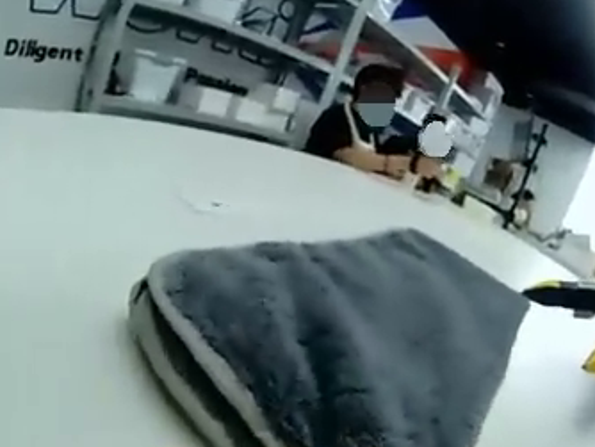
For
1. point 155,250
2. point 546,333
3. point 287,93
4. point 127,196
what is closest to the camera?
point 155,250

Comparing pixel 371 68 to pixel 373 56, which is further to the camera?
pixel 373 56

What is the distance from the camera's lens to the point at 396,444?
0.122 meters

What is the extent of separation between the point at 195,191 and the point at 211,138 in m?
0.484

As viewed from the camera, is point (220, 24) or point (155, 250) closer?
point (155, 250)

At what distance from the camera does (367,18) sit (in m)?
2.561

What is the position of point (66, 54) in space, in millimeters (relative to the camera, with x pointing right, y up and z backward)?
(-1415, 1144, -1896)

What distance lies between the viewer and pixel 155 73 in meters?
1.956

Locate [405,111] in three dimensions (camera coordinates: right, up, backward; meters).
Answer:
(1.009, 1.093, -3.395)

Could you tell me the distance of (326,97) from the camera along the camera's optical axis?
261.1 cm

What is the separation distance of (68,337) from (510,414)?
276 millimetres

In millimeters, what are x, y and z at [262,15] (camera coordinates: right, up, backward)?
(-260, 1678, -2679)

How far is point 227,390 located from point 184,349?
0.096 ft

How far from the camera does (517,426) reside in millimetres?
195

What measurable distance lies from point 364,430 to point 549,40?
15.471 ft

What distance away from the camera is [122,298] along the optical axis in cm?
19.0

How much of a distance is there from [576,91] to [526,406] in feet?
18.184

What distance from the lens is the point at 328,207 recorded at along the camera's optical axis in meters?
0.563

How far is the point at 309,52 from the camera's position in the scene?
121.53 inches

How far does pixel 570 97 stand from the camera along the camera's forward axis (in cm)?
418.7

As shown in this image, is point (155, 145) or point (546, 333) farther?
point (155, 145)

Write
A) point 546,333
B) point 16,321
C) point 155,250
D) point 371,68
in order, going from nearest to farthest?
point 16,321, point 155,250, point 546,333, point 371,68

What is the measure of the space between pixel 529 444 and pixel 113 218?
1.148 feet
